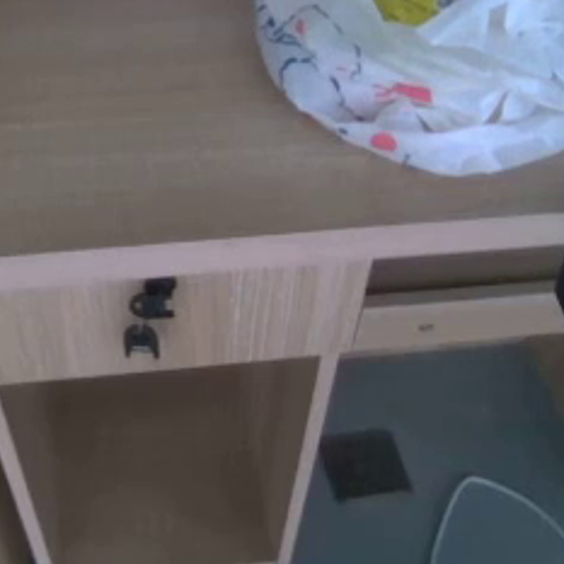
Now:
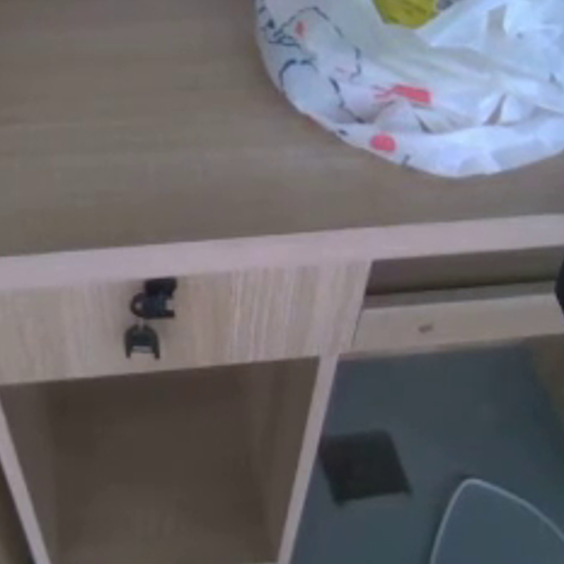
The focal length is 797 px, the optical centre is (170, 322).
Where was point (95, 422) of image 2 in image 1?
[95, 421]
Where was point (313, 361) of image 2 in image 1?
[313, 361]
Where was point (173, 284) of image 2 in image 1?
[172, 284]
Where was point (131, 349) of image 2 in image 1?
[131, 349]
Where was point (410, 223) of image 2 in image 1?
[410, 223]
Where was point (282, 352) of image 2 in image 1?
[281, 351]
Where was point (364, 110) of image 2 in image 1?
[364, 108]
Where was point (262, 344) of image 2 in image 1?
[262, 344]
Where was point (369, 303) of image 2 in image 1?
[369, 303]
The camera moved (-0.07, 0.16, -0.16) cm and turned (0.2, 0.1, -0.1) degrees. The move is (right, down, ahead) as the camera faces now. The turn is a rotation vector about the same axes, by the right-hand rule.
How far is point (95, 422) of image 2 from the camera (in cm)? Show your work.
Same point in image 1: (95, 421)
Lens distortion: small
Corrected for the turn = (95, 421) rotated by (-0.2, -0.1, 0.1) degrees = (93, 424)
Shift in x = 93 − 95 = -2 px, too small to triangulate
Depth ≈ 105.5 cm
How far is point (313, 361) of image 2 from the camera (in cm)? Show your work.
Same point in image 1: (313, 361)
Lens distortion: small
Corrected for the turn = (313, 361) rotated by (-0.2, -0.1, 0.1) degrees = (312, 364)
Shift in y = 364 − 361 = 3 px, too small to triangulate
Depth ≈ 66.9 cm
